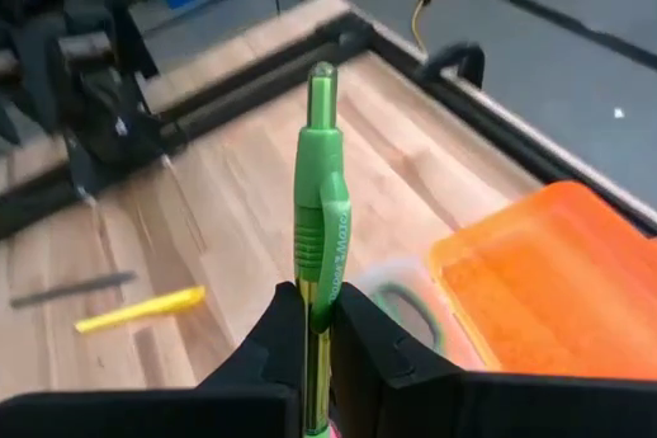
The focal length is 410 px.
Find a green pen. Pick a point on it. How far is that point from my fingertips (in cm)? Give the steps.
Where the fingertips would meet: pixel (314, 298), depth ≈ 10.9 cm
Green pen: pixel (317, 191), depth ≈ 9.0 cm
Forward = object depth − fingertip depth = 9.0 − 10.9 = -1.9 cm
Right of the fingertips ≈ -0.1 cm
Down from the fingertips ≈ -2.7 cm
Total distance = √(forward² + right² + down²) = √((-1.9)² + (-0.1)² + (-2.7)²) = 3.3 cm
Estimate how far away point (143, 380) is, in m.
0.36
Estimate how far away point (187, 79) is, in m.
0.61
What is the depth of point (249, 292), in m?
0.39
